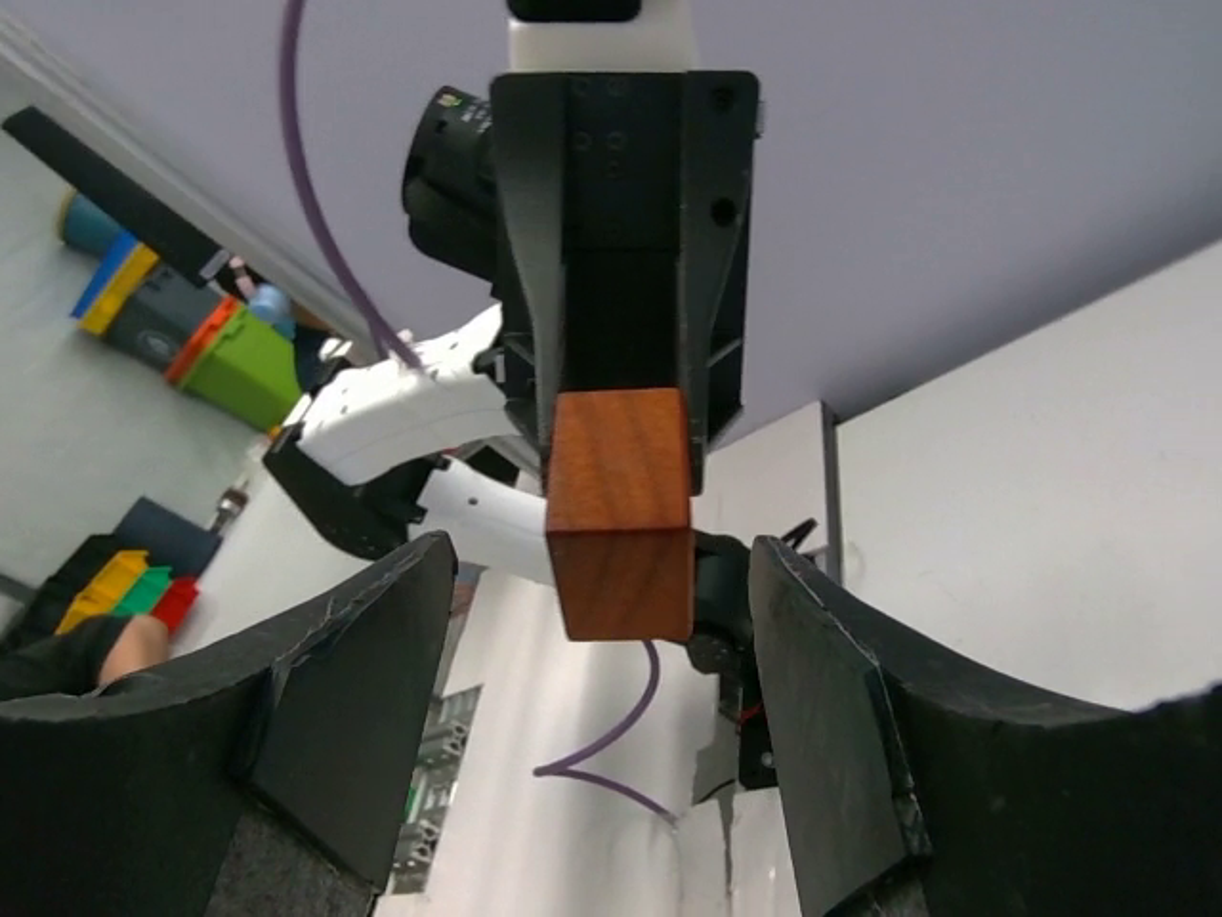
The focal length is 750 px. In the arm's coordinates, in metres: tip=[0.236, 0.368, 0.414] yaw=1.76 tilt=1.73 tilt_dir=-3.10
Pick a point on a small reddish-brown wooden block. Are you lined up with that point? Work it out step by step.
Small reddish-brown wooden block: pixel (621, 543)
Going straight down, the gripper lands at: (599, 547)
Offset right in the picture ~ 0.003 m
Offset up in the picture ~ 0.001 m
Picture right, in the arm's axes = (cos(yaw), sin(yaw)) = (cos(1.76), sin(1.76)) = (-0.188, 0.982)
Picture up, in the arm's axes = (-sin(yaw), cos(yaw)) = (-0.982, -0.188)
Move = offset right * picture right + offset up * picture up = 0.003 * (-0.188, 0.982) + 0.001 * (-0.982, -0.188) = (-0.002, 0.003) m
Goal = tip + move = (0.236, 0.368) + (-0.002, 0.003) = (0.234, 0.371) m
Distance to move = sqrt((-0.002)**2 + 0.003**2) = 0.004 m
Lined up (within 0.02 m)? 0.004 < 0.02, so yes
